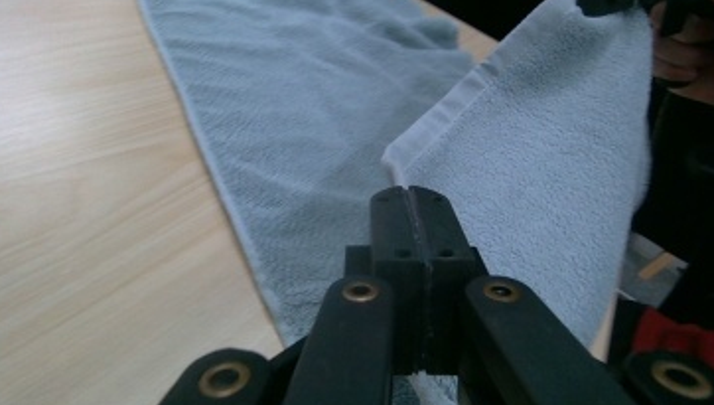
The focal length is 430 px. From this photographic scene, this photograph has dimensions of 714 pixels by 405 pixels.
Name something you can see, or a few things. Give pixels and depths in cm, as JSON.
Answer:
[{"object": "cloth", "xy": [527, 147], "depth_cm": 22.5}]

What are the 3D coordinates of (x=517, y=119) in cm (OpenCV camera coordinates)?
(8.8, -4.5, 23.2)

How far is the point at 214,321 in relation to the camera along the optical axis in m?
0.18

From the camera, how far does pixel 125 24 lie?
1.060ft

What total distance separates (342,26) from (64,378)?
0.41m

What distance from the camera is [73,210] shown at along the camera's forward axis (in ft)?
0.64

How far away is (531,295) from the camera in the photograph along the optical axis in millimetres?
70

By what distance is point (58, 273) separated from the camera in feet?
0.57

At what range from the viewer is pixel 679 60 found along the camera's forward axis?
0.31m

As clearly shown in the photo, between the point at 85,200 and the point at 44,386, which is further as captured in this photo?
the point at 85,200

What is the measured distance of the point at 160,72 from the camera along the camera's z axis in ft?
0.96

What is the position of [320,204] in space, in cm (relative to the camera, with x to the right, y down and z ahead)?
(-2.1, 0.1, 25.1)

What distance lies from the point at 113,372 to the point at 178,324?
0.03 metres

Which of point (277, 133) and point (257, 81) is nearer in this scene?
point (277, 133)

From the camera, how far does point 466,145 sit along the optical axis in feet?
0.71

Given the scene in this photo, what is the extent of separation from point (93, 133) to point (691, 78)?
416mm

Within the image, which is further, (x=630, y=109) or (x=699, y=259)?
(x=699, y=259)

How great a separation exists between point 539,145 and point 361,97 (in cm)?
17.2
